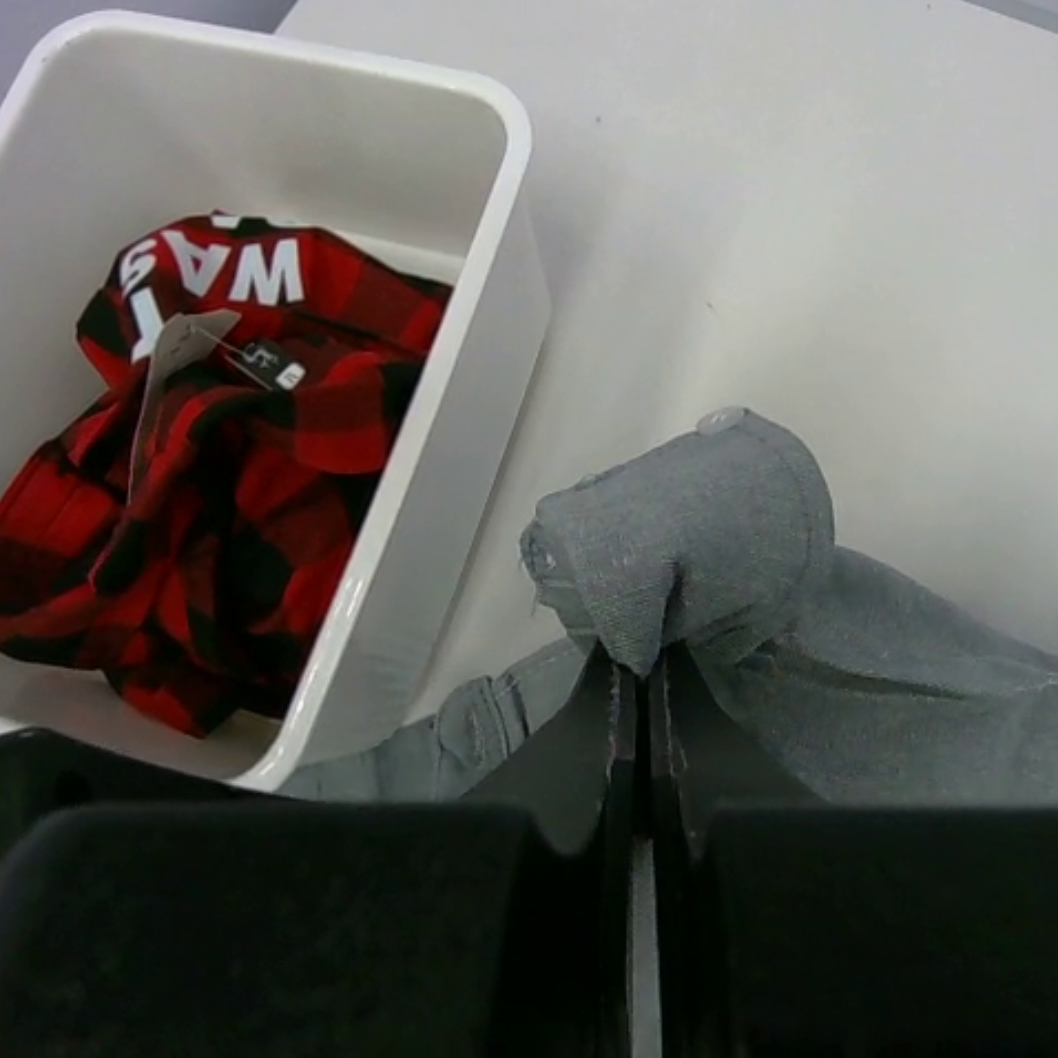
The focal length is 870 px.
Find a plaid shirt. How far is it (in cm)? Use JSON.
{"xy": [184, 583], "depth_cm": 37.5}
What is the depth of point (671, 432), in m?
0.523
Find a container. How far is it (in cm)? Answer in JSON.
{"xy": [140, 122], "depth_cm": 47.7}
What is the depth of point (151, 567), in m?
0.362
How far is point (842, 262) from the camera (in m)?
0.536
